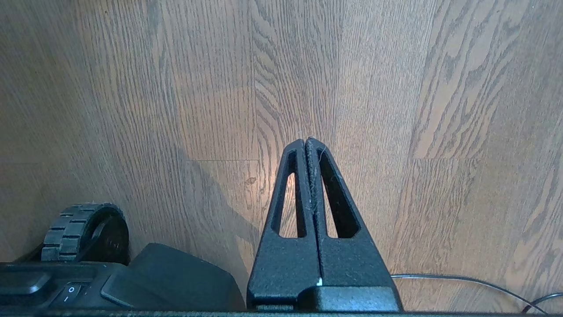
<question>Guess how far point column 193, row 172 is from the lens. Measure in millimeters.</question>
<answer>482 millimeters</answer>
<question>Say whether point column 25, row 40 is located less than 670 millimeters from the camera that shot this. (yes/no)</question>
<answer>yes</answer>
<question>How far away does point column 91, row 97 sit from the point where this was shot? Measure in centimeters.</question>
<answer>43.3 centimeters</answer>
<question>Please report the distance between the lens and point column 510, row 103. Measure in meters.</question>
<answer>0.427 meters</answer>
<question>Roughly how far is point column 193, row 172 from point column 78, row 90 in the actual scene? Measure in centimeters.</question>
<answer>20.9 centimeters</answer>
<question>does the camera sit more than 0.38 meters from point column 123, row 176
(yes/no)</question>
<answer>yes</answer>
